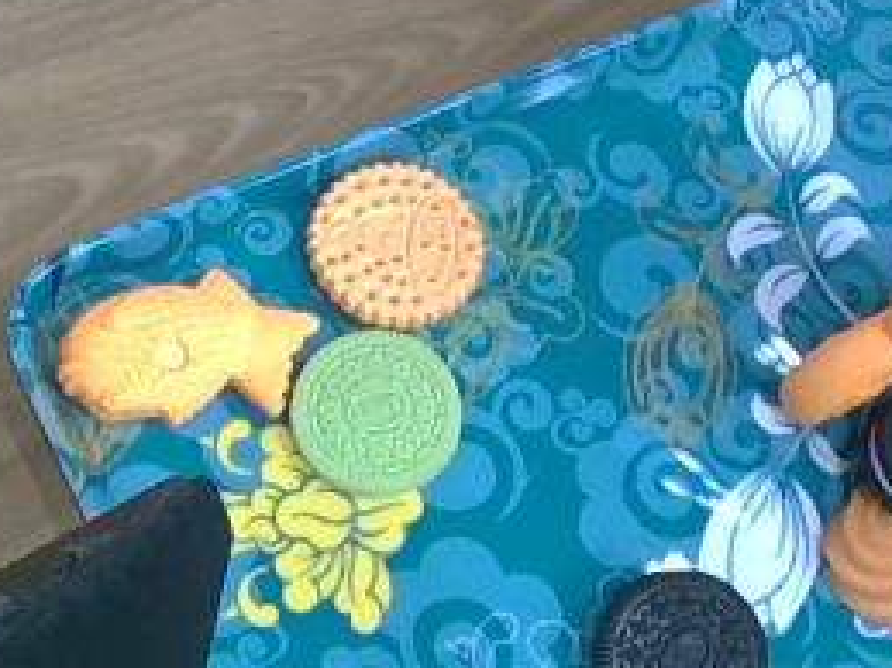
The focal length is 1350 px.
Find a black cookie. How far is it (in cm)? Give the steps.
Location: (680, 642)
Edge pixels: (590, 661), (766, 661)
Size in pixels = 766 - 590 = 176 px
Actual size ≈ 4.6 cm
Distance = focal length * actual size / size in pixels = 1350 * 4.6 / 176 = 35.3 cm
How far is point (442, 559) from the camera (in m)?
0.344
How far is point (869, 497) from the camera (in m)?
0.370
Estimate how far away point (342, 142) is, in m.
0.363
